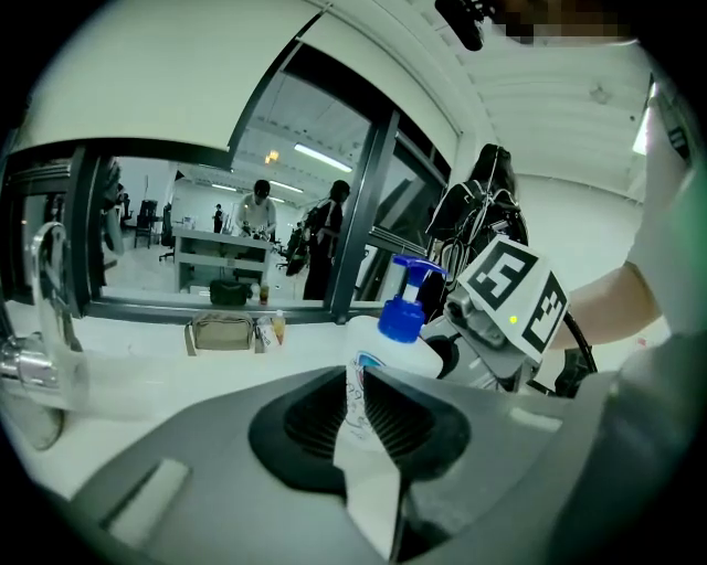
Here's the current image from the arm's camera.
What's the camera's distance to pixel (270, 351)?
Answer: Depth: 26.8 inches.
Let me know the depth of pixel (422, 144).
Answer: Around 44.5 inches.
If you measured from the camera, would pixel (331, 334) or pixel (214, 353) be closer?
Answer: pixel (214, 353)
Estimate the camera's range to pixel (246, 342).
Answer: Looks like 25.5 inches.
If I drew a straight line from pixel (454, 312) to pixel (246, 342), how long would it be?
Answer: It's about 31.6 inches.
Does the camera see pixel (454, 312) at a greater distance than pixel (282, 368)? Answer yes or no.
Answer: no
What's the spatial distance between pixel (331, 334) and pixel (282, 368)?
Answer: approx 17.4 inches
